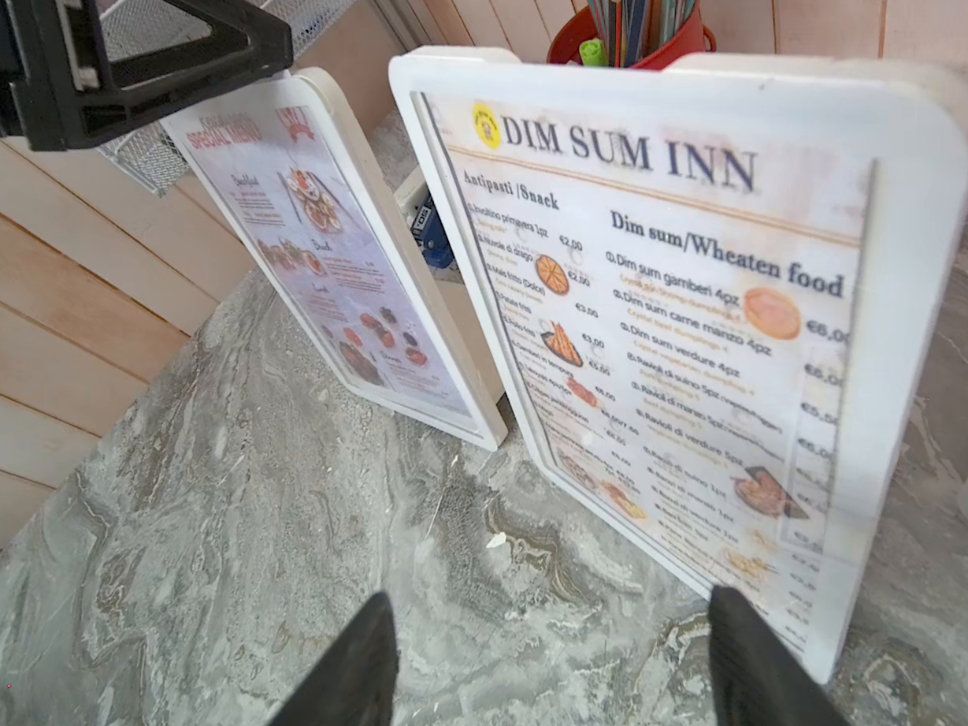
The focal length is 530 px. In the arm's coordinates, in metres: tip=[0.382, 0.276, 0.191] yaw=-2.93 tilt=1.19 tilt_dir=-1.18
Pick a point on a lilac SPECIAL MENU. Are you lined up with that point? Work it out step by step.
Lilac SPECIAL MENU: pixel (321, 262)
Spot straight below the gripper: (736, 715)
Error right in the image ≈ -0.167 m
Error up in the image ≈ 0.192 m
Image right, in the arm's axes = (cos(yaw), sin(yaw)) = (cos(-2.93), sin(-2.93)) = (-0.978, -0.210)
Image up, in the arm's axes = (-sin(yaw), cos(yaw)) = (0.210, -0.978)
Move = error right * image right + error up * image up = -0.167 * (-0.978, -0.210) + 0.192 * (0.210, -0.978) = (0.204, -0.153) m
Goal = tip + move = (0.382, 0.276) + (0.204, -0.153) = (0.586, 0.123) m
Distance to move = sqrt(0.204^2 + (-0.153)^2) = 0.255 m
Lined up (within 0.02 m)? 0.255 >= 0.02, so no
